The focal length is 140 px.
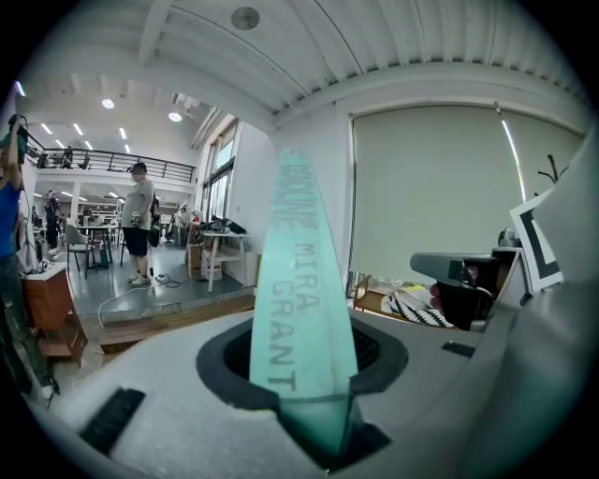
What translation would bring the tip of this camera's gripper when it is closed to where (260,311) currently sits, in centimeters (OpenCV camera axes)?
(-2.8, -1.9, -4.8)

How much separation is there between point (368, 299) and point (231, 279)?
2.023m

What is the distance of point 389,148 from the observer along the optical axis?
1137mm

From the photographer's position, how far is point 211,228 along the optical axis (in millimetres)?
1778

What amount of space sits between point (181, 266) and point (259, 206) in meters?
2.099

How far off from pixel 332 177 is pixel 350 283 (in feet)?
3.779

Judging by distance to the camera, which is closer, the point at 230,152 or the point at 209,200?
the point at 230,152

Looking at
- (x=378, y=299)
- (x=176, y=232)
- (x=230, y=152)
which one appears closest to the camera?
(x=378, y=299)

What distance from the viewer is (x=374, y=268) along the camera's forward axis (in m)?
1.283

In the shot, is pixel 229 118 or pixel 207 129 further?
pixel 207 129

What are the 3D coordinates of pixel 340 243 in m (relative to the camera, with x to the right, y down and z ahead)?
(0.355, 0.041, 1.268)

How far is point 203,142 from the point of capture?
15.064 ft

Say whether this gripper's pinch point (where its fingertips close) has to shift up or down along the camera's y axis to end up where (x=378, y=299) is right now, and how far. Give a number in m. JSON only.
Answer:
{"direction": "down", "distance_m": 0.402}

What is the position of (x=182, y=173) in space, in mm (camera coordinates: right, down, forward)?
(-5080, -2804, 4624)

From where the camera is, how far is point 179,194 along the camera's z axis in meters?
4.938

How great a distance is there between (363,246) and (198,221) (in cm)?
500.0

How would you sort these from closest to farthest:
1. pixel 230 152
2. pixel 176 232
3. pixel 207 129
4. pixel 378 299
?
pixel 378 299
pixel 230 152
pixel 207 129
pixel 176 232

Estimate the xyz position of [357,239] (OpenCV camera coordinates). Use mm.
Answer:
(566, -2, 1383)

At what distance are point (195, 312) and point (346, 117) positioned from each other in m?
2.734

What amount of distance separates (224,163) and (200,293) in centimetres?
390.2

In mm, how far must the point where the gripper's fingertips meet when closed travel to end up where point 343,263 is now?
1279

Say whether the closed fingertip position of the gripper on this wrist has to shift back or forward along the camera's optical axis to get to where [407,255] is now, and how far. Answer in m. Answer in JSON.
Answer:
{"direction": "forward", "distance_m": 0.994}

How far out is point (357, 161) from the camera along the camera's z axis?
1342 millimetres

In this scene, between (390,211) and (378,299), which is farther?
(390,211)

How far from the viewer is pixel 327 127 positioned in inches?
52.68

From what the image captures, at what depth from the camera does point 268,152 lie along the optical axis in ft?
6.354

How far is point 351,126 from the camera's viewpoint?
1.321m
